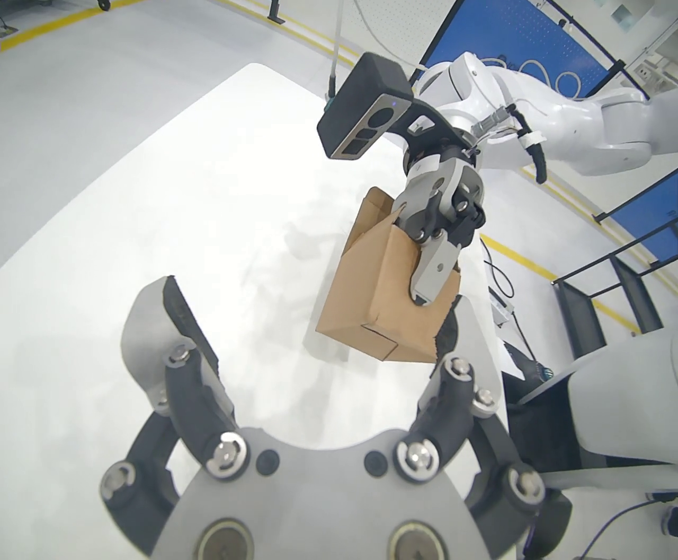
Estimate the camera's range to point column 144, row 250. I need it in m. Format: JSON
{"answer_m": 0.253}
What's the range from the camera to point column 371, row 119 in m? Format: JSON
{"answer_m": 0.162}
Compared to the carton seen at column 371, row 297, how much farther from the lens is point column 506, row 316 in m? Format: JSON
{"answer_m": 1.194}
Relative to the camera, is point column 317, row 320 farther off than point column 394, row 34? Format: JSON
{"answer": false}
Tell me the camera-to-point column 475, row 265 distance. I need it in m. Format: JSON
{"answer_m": 0.496}
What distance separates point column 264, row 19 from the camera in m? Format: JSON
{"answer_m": 2.208}
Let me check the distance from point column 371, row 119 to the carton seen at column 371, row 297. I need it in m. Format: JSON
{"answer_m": 0.116}
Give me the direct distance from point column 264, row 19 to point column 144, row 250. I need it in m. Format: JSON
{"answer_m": 3.153}
